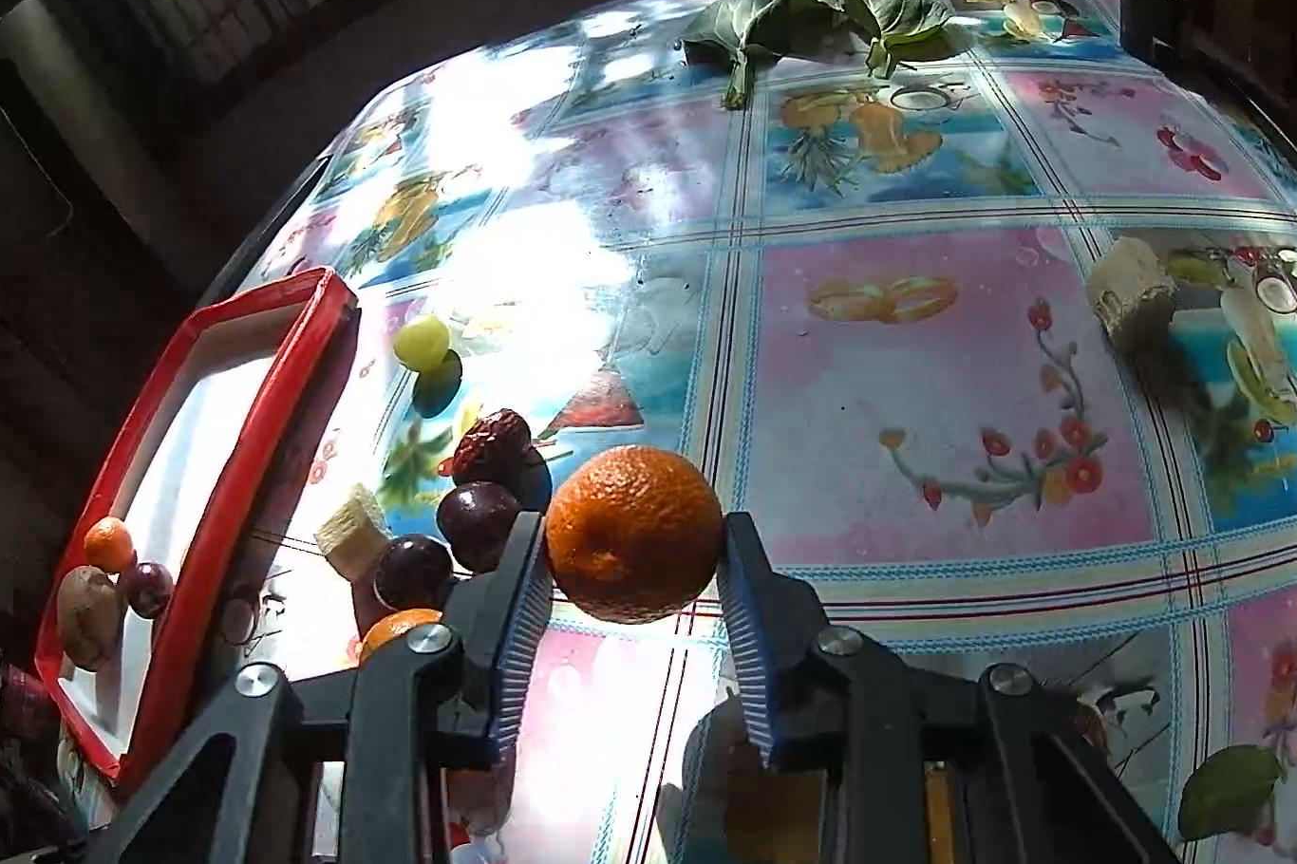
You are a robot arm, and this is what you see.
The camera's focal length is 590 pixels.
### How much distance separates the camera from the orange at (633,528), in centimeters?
It's roughly 10.4 centimeters from the lens.

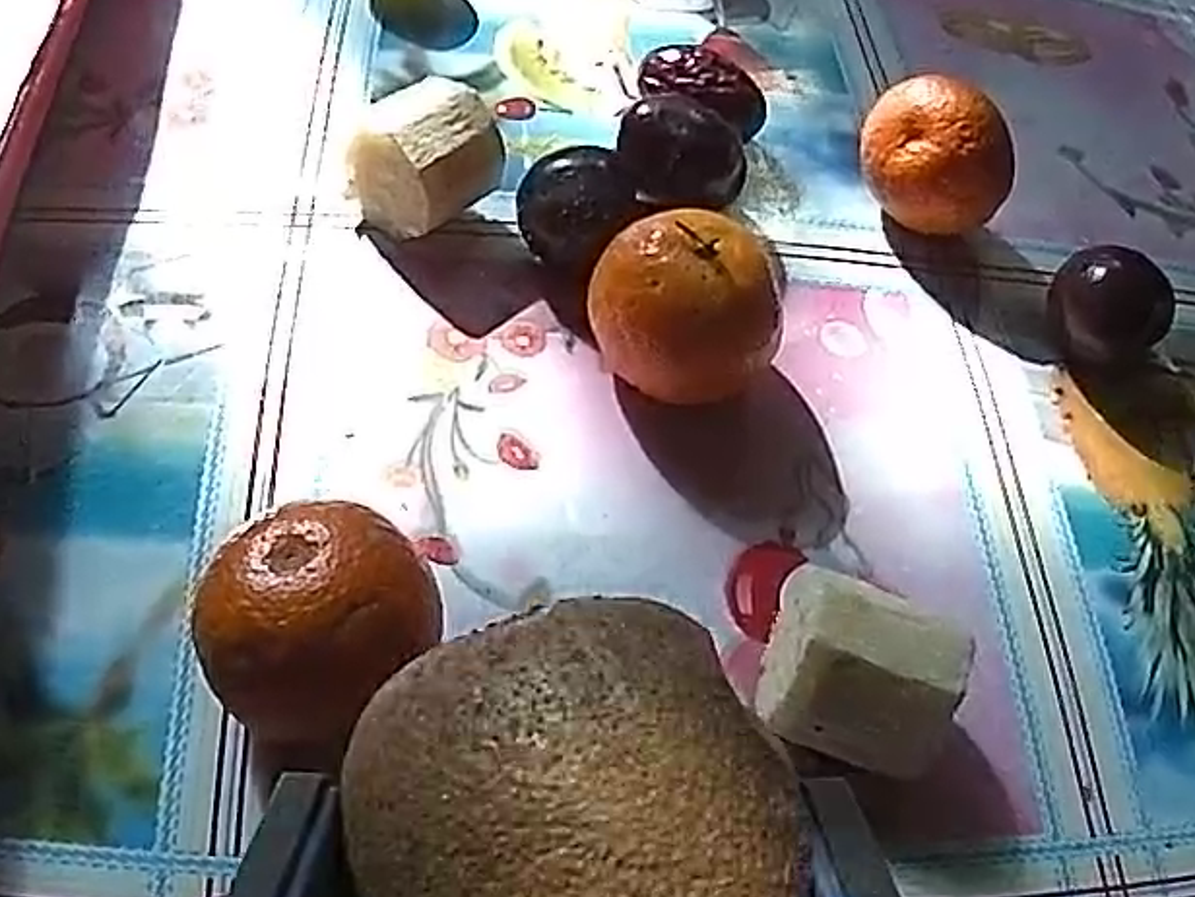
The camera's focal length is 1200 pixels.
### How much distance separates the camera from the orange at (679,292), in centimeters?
It's roughly 20.7 centimeters from the lens.

